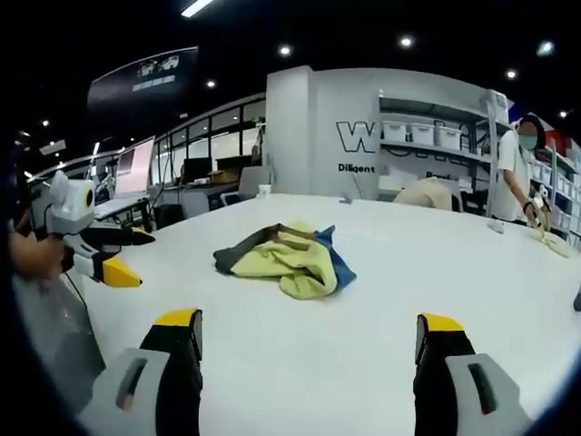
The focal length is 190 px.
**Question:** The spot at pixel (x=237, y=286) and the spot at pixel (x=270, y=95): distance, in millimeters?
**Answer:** About 2963 mm apart.

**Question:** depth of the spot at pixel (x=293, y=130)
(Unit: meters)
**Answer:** It's roughly 2.418 m from the lens.

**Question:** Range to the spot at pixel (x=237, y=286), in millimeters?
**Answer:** It's roughly 304 mm from the lens.

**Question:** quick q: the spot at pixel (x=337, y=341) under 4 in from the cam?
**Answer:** no

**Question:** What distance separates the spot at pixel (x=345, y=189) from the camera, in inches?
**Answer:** That's 105.4 in.

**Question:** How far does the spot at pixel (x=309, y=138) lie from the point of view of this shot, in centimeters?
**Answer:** About 243.0 cm from the camera.

